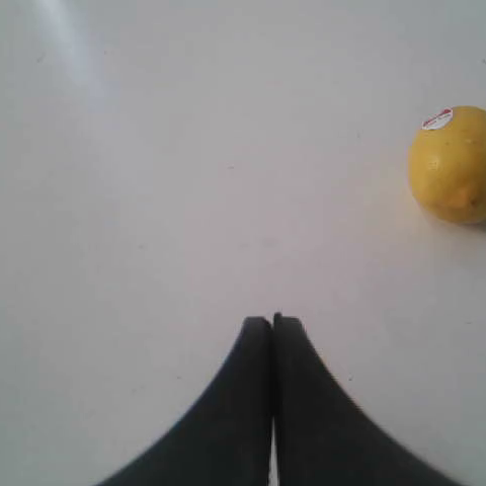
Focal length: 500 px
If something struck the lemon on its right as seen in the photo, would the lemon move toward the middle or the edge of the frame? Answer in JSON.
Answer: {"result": "the middle"}
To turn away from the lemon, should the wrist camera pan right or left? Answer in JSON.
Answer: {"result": "left"}
